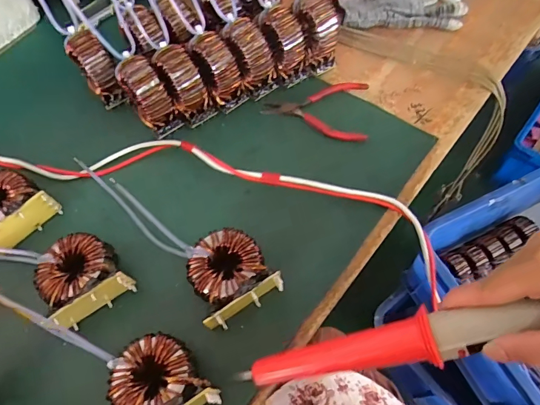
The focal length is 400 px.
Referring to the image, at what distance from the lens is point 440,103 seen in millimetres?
464

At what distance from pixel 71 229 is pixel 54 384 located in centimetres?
15.2

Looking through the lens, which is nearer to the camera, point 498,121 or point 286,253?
point 286,253

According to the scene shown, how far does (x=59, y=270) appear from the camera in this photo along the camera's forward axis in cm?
37.2

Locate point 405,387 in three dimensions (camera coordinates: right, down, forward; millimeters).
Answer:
(326, 445, 961)

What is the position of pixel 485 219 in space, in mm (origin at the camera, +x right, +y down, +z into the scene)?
(415, 33, 764)

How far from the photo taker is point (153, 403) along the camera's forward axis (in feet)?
1.02

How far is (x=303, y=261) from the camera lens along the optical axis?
41.7 cm

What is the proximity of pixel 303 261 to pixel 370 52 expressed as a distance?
28.7 centimetres

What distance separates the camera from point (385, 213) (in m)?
0.41

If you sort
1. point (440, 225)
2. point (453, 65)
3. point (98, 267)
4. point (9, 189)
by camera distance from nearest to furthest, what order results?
point (98, 267) → point (9, 189) → point (453, 65) → point (440, 225)

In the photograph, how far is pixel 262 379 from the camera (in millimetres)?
326

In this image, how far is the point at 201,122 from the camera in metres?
0.47

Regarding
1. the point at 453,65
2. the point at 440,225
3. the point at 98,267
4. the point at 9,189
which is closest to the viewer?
the point at 98,267

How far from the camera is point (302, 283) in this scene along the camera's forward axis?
16.25 inches

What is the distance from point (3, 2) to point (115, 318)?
459mm

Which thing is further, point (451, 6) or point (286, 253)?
point (451, 6)

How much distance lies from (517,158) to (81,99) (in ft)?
3.13

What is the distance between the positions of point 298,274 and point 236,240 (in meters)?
0.09

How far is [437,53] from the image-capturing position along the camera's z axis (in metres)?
0.50

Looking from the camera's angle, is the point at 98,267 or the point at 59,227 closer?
the point at 98,267

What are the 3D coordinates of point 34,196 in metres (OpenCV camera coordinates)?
(-0.236, -0.006, 0.404)

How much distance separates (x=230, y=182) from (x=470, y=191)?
0.90 m
